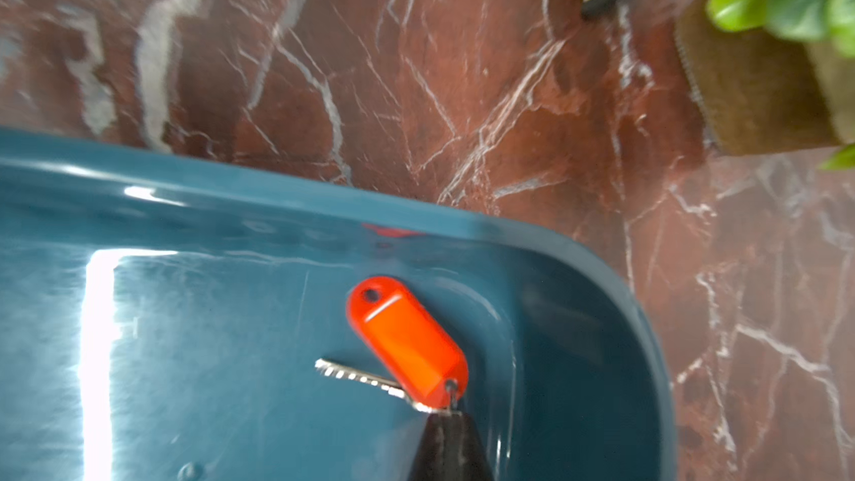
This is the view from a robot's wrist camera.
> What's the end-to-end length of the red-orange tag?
Maybe 0.050 m.
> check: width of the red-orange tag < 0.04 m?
yes
